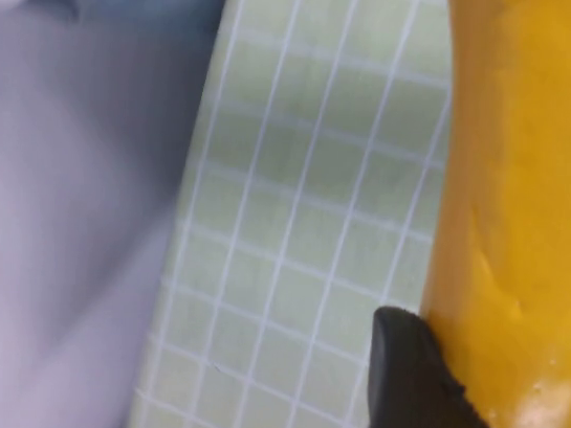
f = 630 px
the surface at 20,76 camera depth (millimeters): 534
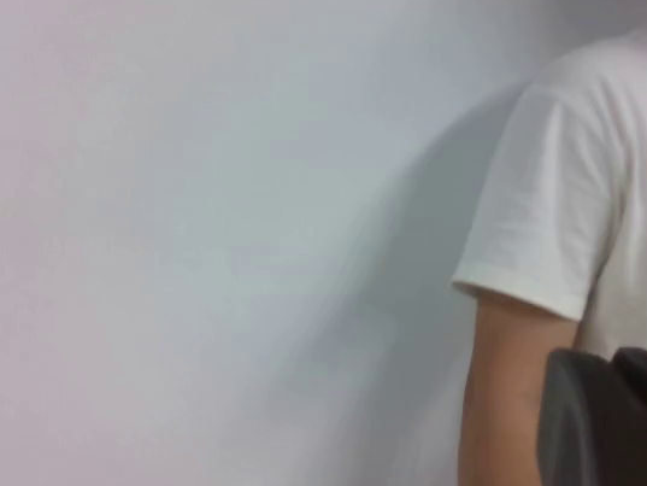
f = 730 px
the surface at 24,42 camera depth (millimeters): 474
